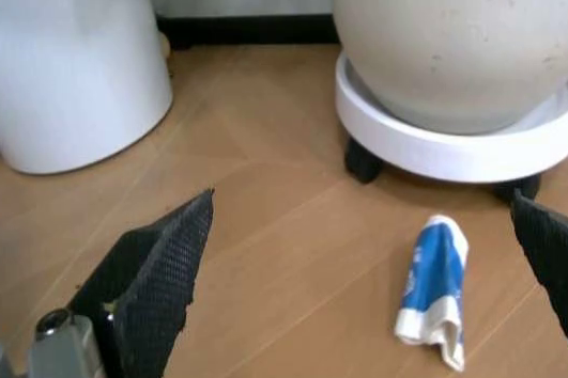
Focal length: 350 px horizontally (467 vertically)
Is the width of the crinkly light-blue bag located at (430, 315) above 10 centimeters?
no

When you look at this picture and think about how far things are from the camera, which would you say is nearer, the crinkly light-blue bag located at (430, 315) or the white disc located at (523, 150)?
the crinkly light-blue bag

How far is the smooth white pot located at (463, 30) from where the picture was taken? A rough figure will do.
37 centimeters

